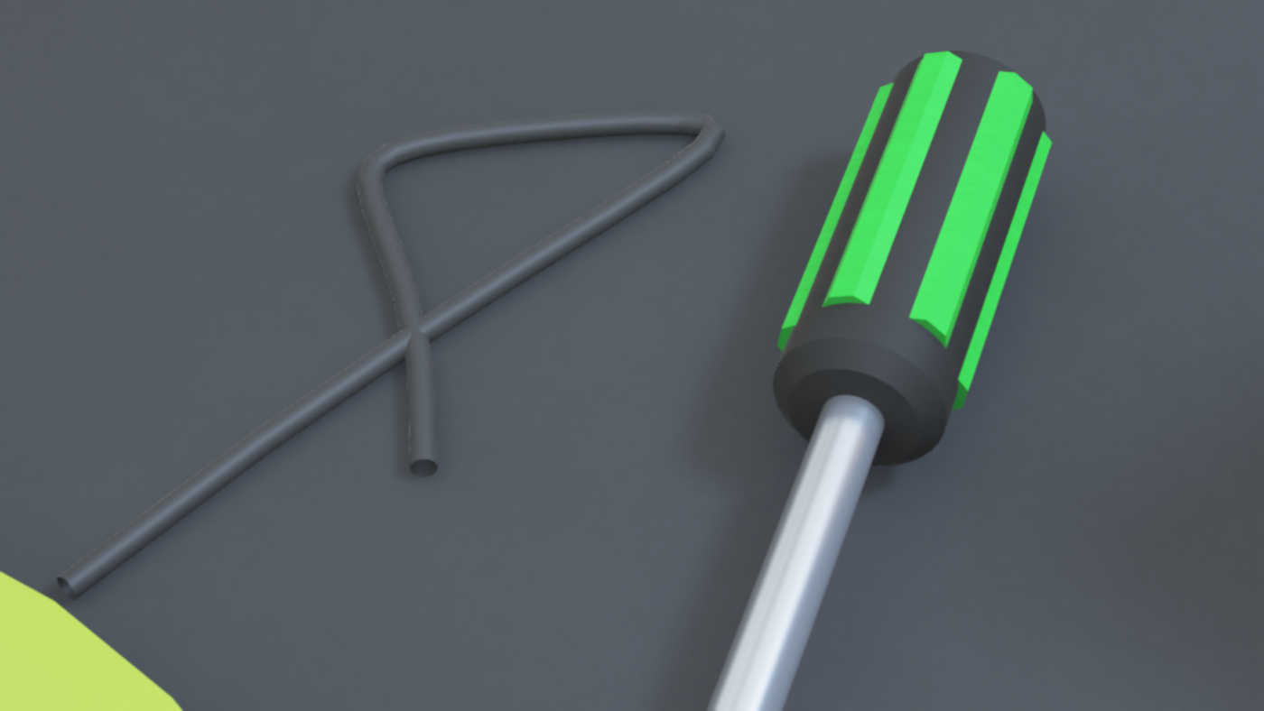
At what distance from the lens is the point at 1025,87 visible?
41.8cm

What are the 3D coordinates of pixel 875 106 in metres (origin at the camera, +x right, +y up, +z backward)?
(0.037, 0.038, -0.425)

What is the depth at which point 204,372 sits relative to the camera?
41.0 cm

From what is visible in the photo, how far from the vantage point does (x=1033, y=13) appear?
0.47 metres

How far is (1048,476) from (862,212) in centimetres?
4.6

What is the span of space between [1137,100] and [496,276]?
111 mm

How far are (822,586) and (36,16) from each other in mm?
182

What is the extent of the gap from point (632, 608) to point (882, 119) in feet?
0.29

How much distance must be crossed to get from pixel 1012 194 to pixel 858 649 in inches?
3.00

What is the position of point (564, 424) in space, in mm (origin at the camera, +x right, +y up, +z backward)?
(-10, -10, -403)

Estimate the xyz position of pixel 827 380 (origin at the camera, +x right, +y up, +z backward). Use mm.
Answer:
(27, -3, -382)

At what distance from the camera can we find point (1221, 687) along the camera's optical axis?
0.37 meters

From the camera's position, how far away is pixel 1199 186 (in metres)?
0.44

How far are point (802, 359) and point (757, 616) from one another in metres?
0.04

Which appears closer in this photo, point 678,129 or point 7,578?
point 7,578

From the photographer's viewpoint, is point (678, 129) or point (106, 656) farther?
point (678, 129)

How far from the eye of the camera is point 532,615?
0.38 meters

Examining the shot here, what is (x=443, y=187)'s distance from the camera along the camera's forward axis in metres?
0.44

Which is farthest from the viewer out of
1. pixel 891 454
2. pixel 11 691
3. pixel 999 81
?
pixel 999 81

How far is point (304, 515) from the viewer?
15.39 inches

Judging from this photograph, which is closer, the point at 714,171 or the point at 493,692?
the point at 493,692

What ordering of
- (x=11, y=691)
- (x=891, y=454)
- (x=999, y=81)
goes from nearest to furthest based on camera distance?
(x=11, y=691) → (x=891, y=454) → (x=999, y=81)

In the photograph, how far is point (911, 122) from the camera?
40.9 cm
